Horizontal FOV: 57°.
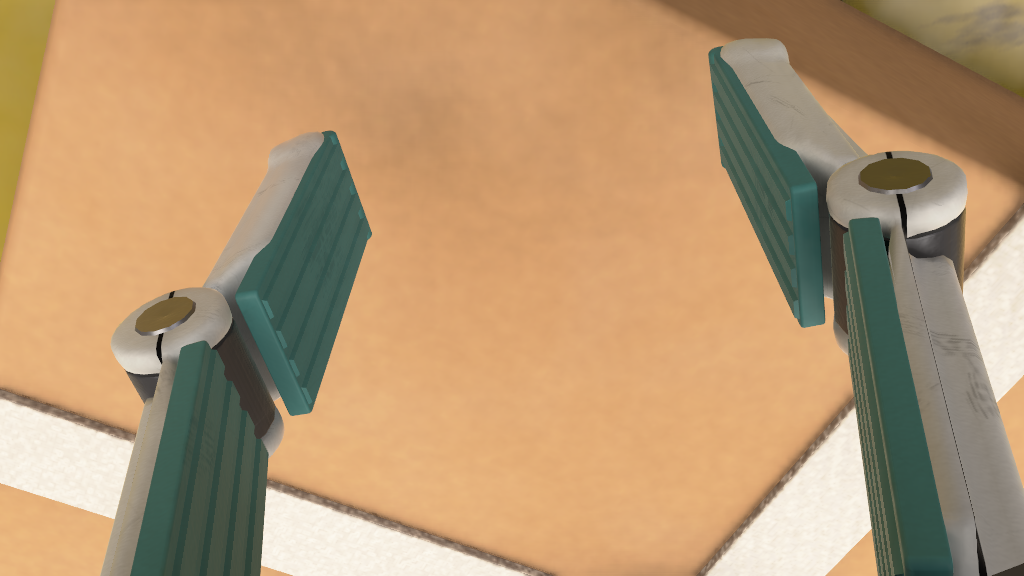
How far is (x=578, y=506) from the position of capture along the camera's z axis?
0.937 ft

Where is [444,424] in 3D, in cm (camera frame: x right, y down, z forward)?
(-1.9, 3.9, 26.8)

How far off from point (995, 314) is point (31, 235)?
0.806 ft

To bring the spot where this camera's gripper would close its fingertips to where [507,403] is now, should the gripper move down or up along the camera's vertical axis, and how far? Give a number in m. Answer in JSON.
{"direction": "down", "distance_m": 0.051}

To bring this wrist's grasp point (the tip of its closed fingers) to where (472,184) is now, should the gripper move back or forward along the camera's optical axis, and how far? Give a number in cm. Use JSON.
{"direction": "forward", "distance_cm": 5.5}

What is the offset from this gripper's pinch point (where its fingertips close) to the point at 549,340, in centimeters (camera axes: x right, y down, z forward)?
(0.7, 3.3, 8.0)

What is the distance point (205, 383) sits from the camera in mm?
123

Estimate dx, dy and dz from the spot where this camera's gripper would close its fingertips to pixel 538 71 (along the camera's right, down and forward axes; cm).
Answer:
(0.3, -3.0, 4.0)

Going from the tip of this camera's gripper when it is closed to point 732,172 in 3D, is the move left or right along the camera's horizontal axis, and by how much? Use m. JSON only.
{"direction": "right", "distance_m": 0.037}

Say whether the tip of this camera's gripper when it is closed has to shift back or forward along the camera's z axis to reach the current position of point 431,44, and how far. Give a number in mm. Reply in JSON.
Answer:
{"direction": "forward", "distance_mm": 37}

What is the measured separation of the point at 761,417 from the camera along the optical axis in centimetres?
26.5

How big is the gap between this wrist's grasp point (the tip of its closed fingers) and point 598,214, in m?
0.062

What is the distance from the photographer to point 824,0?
0.334m

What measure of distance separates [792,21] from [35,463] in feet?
0.827

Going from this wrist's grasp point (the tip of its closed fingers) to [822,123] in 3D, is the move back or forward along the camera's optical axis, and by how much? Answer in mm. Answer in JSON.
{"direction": "back", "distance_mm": 32}

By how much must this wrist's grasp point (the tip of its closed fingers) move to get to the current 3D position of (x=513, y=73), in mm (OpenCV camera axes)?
(-3, -30, 40)

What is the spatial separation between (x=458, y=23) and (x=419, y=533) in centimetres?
15.9

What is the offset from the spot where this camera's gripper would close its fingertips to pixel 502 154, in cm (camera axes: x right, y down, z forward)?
(-0.6, -1.3, 5.1)

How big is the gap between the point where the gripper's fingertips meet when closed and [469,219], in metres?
0.062

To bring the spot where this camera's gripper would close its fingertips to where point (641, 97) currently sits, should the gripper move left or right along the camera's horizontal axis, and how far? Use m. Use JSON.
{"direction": "right", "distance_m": 0.026}
